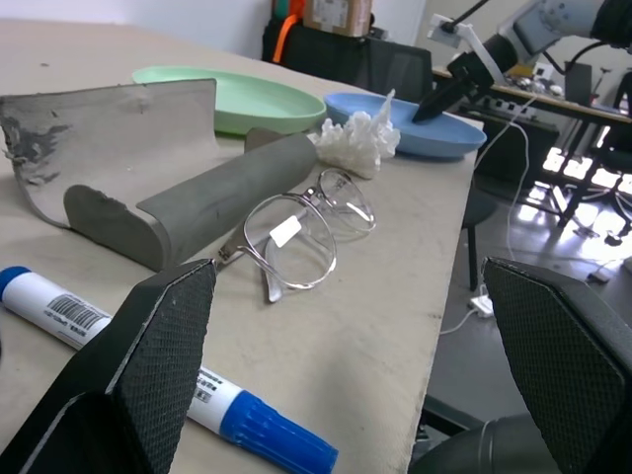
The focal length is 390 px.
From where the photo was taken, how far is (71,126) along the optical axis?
18.5 centimetres

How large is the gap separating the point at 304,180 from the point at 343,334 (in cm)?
14.8

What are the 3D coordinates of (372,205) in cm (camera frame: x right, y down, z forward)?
(3.8, -2.3, 26.7)

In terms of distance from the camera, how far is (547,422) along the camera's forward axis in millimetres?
73

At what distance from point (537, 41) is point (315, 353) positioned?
0.466 m

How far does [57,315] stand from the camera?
4.75 inches

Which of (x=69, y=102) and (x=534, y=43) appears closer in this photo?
(x=69, y=102)

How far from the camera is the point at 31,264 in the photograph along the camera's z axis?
0.505 feet

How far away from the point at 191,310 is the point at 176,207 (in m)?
0.085

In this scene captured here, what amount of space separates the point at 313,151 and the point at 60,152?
153mm

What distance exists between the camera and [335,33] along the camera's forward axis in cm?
118.6

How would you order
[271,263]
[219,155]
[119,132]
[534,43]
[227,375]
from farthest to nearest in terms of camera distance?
[534,43], [219,155], [119,132], [271,263], [227,375]

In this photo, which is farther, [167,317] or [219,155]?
[219,155]

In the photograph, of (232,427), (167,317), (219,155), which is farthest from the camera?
(219,155)

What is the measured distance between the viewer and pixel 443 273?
21.0cm

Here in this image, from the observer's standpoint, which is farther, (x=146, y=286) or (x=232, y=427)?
(x=232, y=427)

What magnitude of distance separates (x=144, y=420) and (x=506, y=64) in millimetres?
510

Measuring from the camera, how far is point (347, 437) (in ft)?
0.379

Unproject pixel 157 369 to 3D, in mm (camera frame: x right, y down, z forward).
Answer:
(-28, 23, 67)

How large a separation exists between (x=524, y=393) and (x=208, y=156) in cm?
24.6

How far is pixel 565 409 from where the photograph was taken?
0.068 metres

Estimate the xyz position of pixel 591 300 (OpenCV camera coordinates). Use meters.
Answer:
(0.050, 0.011, 0.070)

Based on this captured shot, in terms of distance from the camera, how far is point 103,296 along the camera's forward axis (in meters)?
0.147
